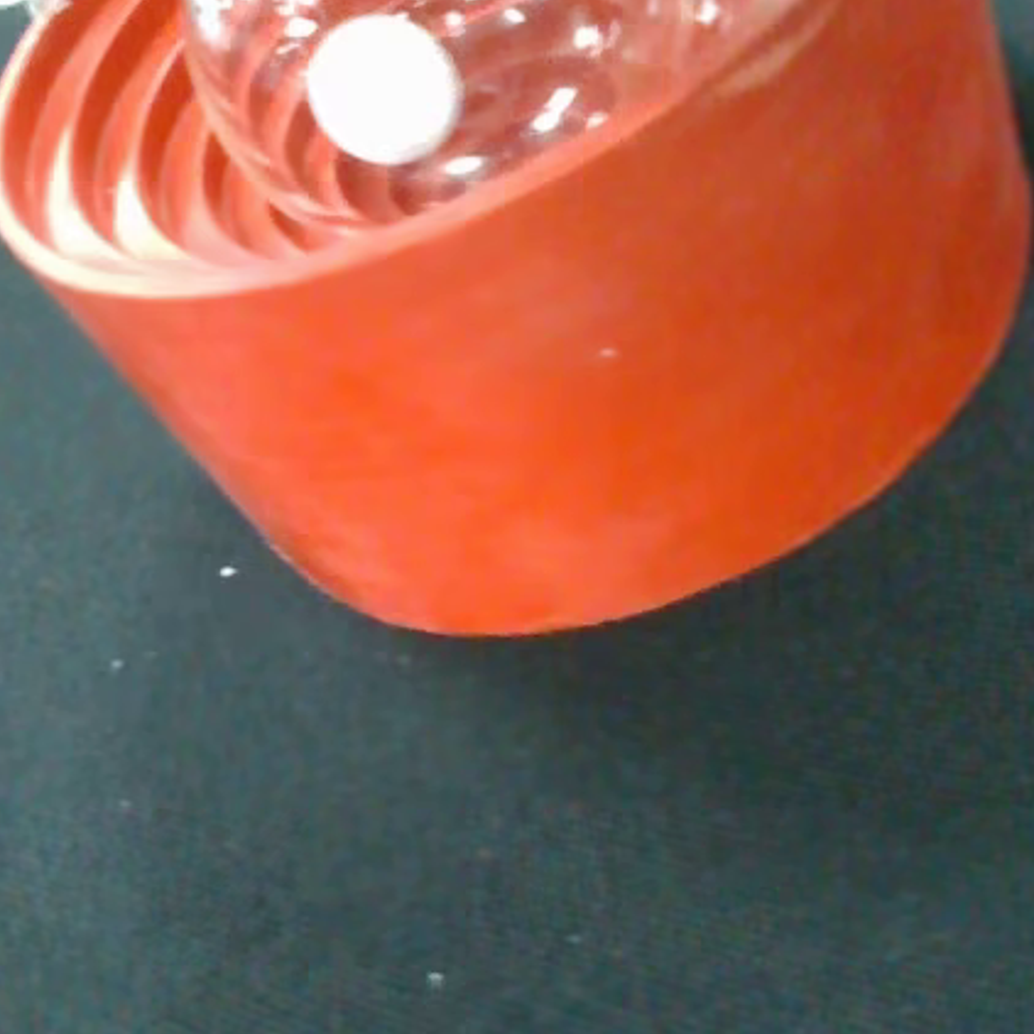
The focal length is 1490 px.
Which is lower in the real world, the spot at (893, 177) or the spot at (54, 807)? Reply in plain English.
It's the spot at (54, 807).
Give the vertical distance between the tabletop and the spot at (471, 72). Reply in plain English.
Its height is 42 millimeters.
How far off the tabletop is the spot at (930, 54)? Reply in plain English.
Its height is 34 millimeters.
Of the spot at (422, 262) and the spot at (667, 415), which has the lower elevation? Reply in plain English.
It's the spot at (667, 415).
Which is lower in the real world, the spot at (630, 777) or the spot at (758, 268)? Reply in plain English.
The spot at (630, 777) is lower.
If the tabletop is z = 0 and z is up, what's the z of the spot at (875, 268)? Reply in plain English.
Its height is 23 millimeters.
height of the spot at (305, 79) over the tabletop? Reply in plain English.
It's 47 millimeters up.
